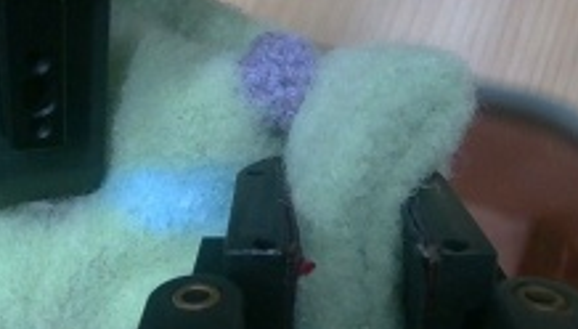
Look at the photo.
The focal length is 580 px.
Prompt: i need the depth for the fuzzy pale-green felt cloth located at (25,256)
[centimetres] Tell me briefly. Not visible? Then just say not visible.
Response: The camera is 10.0 centimetres from the fuzzy pale-green felt cloth located at (25,256).

